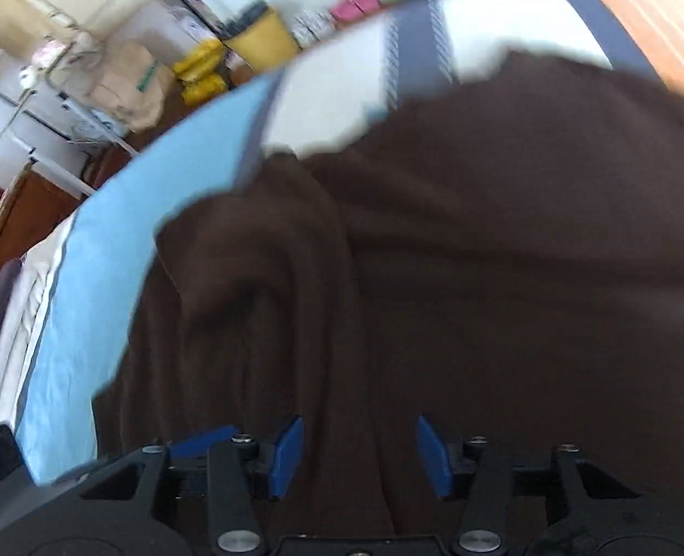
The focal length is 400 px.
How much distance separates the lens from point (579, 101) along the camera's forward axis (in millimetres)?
193

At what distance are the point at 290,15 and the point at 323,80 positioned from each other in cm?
141.5

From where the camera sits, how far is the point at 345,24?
4.450ft

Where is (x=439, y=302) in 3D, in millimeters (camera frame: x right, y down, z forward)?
(46, 11, 189)

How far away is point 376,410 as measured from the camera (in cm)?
18.1

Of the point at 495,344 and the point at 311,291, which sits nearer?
the point at 495,344

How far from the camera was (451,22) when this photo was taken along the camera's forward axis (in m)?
0.317

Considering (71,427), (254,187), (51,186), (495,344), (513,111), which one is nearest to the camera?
(495,344)

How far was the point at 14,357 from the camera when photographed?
0.538 m

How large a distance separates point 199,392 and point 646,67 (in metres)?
0.369

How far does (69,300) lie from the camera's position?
1.682ft

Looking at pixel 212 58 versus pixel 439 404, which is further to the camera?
pixel 212 58

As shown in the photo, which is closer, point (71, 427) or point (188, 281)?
point (188, 281)

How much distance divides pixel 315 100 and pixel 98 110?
5.050 ft

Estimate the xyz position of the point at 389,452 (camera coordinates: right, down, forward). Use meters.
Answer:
(0.021, 0.077, 0.169)

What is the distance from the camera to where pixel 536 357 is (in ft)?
0.517

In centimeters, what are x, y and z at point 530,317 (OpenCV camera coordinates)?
(8.3, 1.6, 16.6)

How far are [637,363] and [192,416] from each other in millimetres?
234

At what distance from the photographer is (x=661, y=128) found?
0.542 ft

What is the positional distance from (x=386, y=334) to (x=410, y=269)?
35mm

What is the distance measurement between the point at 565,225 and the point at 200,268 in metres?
0.209

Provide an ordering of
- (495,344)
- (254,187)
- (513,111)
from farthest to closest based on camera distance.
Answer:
(254,187)
(513,111)
(495,344)

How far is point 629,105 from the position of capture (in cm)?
17.9
